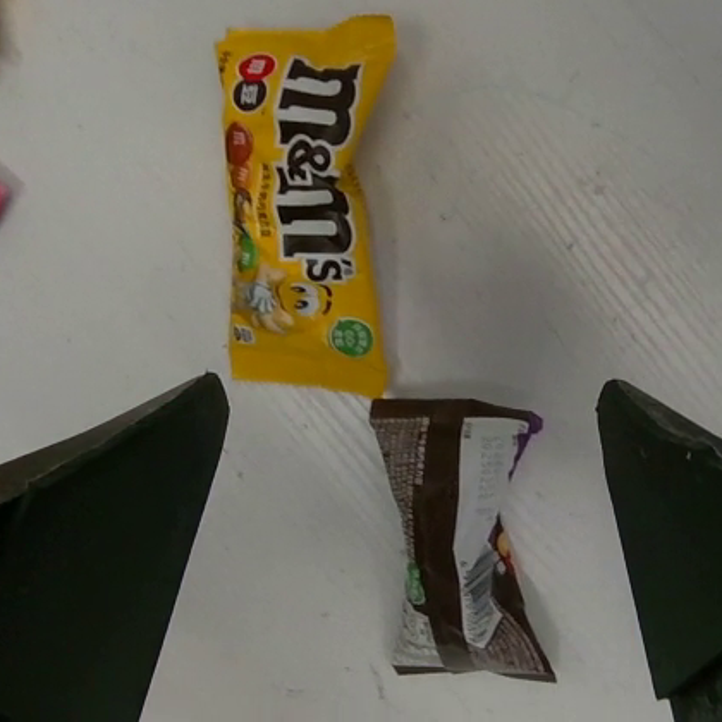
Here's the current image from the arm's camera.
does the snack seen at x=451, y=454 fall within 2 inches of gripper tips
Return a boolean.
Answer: False
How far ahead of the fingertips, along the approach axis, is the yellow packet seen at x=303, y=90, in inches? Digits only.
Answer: 4.5
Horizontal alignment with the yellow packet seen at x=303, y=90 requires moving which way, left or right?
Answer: left
